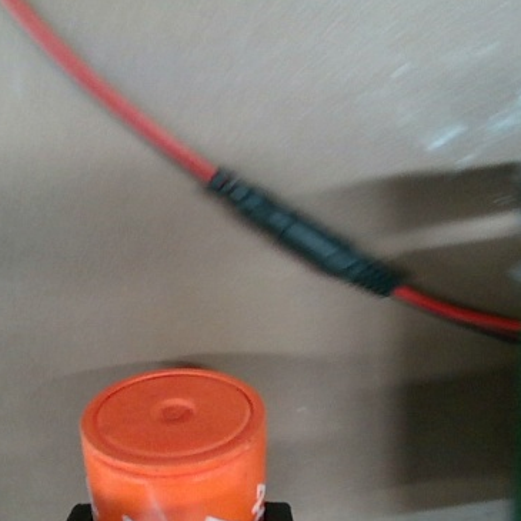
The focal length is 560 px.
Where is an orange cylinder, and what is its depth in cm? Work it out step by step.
Location: (173, 438)
Edge pixels: (94, 515), (261, 515)
Size in the image = 261 − 94 = 167 px
Actual size ≈ 4.3 cm
Distance = focal length × actual size ÷ size in the image = 560 × 4.3 ÷ 167 = 14.4 cm
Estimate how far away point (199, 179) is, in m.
0.150
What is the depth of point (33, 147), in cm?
14.6
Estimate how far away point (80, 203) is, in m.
0.152
